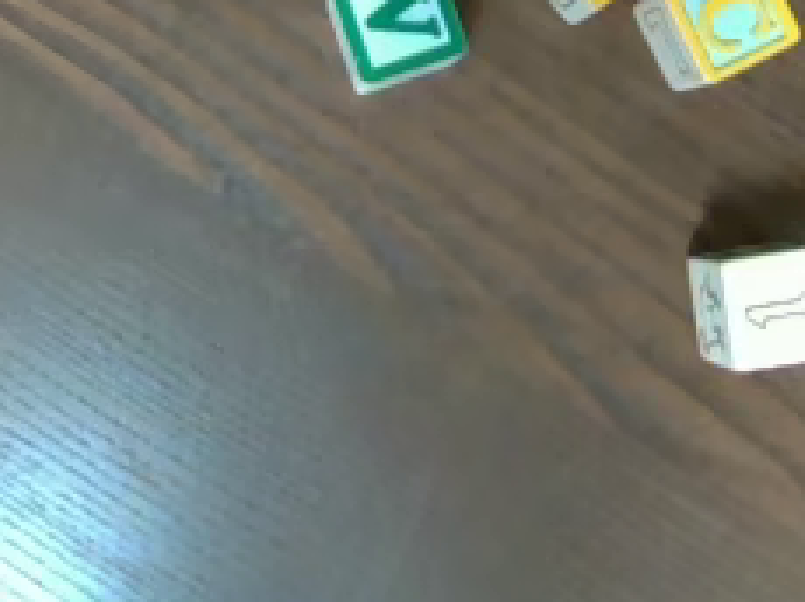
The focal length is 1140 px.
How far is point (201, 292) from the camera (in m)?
0.33
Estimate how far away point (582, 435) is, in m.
0.33
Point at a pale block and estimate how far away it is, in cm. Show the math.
Location: (761, 288)
Edges: (756, 251), (772, 366)
Size in the image = √((772 - 756)² + (366 - 251)²) = 116 px
Physical size ≈ 3.1 cm
Depth = focal length · physical size / size in the image = 1140 · 3.1 / 116 = 30.5 cm
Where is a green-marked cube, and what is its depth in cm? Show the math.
Location: (397, 22)
Edges: (338, 41), (454, 2)
Size in the image = √((454 - 338)² + (41 - 2)²) = 122 px
Physical size ≈ 3.3 cm
Depth = focal length · physical size / size in the image = 1140 · 3.3 / 122 = 30.8 cm
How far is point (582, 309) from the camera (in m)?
0.34
